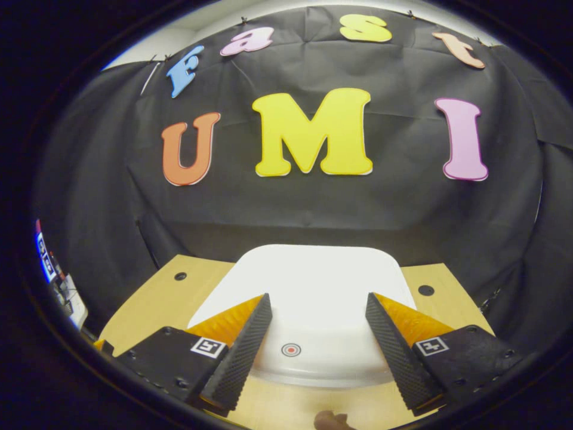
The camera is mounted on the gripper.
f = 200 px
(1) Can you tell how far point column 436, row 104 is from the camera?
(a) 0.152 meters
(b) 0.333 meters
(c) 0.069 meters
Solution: b
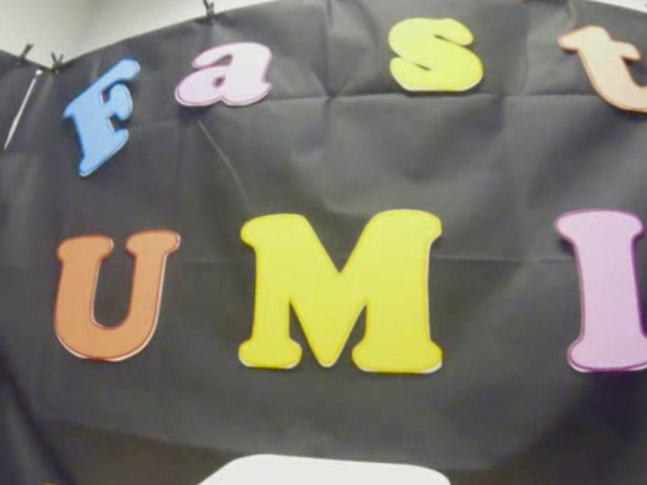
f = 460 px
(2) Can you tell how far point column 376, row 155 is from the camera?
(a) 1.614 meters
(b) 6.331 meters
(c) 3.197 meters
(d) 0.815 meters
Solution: d
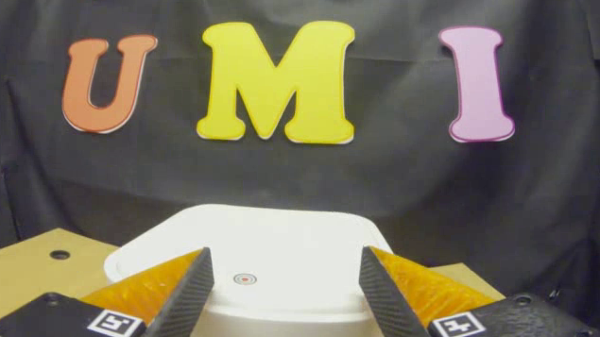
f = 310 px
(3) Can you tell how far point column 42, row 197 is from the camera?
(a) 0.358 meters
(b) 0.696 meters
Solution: b
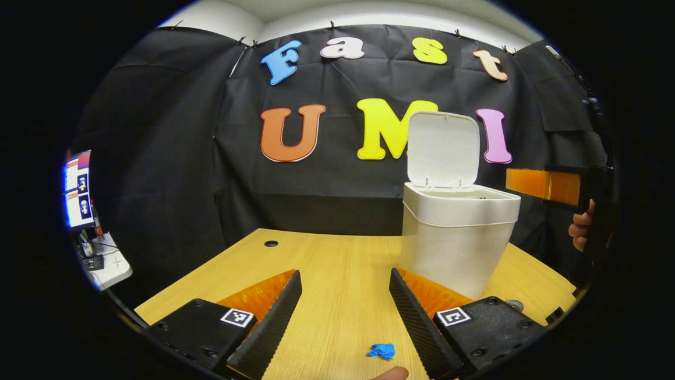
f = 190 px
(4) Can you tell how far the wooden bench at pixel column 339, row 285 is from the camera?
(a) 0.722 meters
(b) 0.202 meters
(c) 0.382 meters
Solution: c
